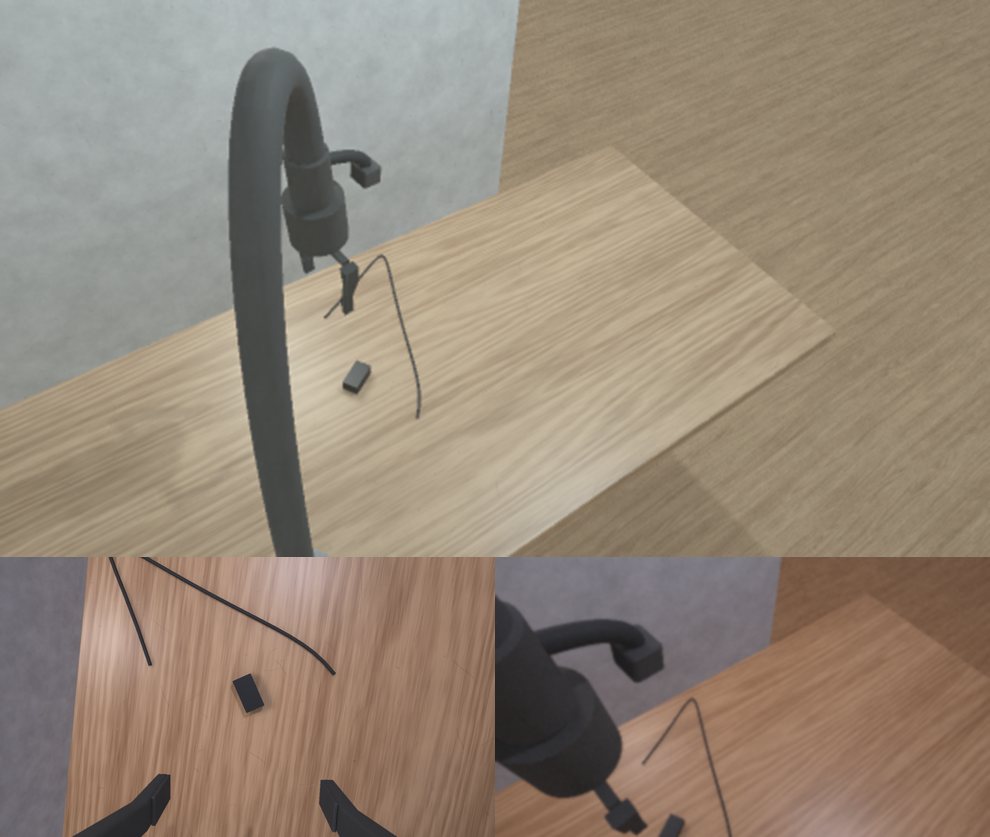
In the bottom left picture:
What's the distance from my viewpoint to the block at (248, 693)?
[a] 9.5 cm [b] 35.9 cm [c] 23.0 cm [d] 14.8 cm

[b] 35.9 cm

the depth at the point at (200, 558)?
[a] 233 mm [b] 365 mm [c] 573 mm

[b] 365 mm

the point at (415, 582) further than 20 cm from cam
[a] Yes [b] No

[a] Yes

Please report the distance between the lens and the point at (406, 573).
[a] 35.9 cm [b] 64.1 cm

[a] 35.9 cm

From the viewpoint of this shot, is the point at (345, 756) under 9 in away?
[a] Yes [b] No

[b] No

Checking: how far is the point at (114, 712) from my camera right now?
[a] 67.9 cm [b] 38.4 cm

[b] 38.4 cm

